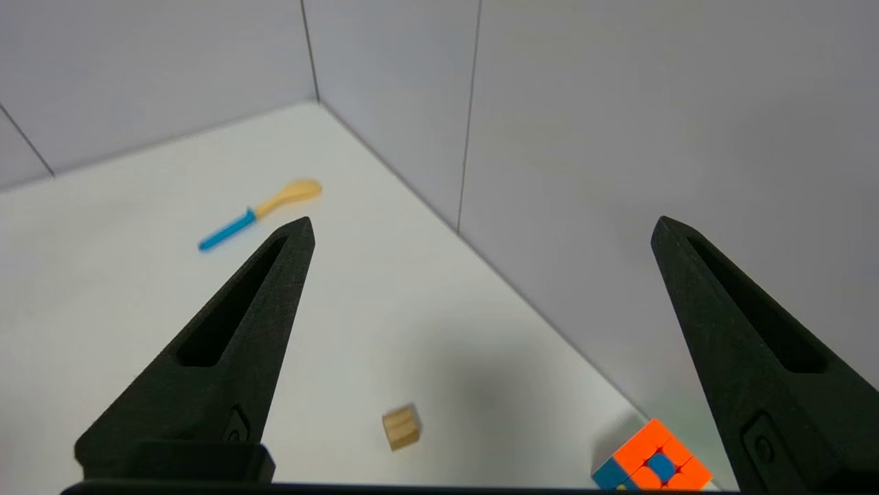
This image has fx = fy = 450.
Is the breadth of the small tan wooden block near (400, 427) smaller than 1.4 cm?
No
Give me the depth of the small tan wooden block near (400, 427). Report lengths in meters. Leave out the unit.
0.414
